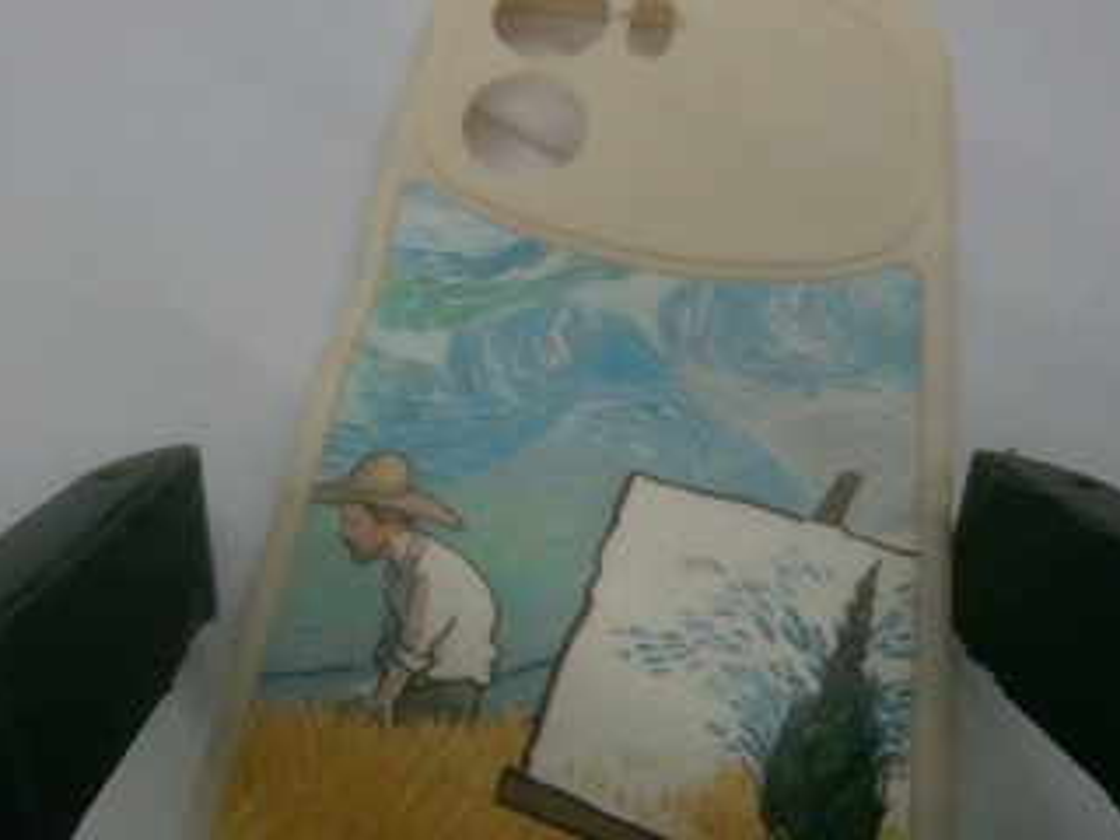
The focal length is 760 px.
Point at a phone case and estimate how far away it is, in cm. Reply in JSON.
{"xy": [593, 638], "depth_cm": 9.4}
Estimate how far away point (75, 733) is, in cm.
6.4
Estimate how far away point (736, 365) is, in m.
0.106
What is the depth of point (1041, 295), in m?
0.112
